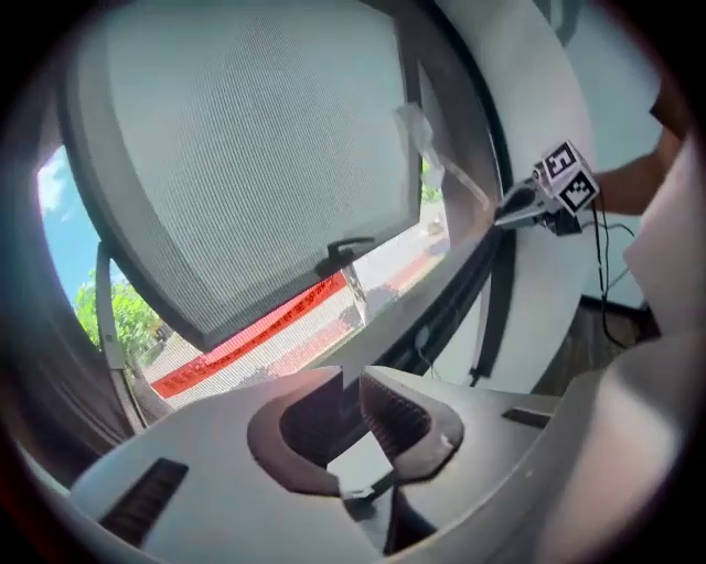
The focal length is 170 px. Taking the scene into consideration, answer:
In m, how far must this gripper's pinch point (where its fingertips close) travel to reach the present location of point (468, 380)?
1.047

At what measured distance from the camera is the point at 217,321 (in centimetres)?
32.2

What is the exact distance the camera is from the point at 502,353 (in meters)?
0.592

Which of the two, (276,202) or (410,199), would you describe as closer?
(276,202)

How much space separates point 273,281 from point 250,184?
222mm

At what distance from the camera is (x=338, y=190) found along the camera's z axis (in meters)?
0.385

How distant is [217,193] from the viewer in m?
0.228

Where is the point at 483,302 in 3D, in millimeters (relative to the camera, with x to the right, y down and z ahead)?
(533, 86, 579)

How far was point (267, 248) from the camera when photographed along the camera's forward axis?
0.341m

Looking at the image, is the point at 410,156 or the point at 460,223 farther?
the point at 460,223

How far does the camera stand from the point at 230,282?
314mm

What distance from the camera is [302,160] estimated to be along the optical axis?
0.298 m

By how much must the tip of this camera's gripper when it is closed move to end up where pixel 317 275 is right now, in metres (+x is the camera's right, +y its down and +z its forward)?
(-0.101, -0.068, 0.311)

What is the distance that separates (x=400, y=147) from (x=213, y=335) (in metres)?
0.734

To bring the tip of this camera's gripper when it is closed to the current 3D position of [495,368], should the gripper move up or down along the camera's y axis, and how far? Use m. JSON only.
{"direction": "down", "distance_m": 0.401}

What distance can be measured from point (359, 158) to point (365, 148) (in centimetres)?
3.7

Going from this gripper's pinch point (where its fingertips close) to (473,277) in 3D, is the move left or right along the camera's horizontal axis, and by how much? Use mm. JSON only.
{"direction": "right", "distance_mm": 228}

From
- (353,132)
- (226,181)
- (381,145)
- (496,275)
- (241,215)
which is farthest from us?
(496,275)

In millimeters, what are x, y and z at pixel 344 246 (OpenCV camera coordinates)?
(-25, -100, 461)

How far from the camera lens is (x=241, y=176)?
24.1 centimetres

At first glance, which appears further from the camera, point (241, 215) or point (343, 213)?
point (343, 213)

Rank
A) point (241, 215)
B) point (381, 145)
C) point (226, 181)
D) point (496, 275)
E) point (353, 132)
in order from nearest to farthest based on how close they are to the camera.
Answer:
point (226, 181) < point (241, 215) < point (353, 132) < point (381, 145) < point (496, 275)

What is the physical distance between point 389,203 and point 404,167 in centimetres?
13.1

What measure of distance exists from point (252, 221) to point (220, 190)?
0.087m

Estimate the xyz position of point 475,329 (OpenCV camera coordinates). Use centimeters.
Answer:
(56.2, 22.3, 64.9)

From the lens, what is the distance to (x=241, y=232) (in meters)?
0.289

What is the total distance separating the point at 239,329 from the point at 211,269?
15.2cm
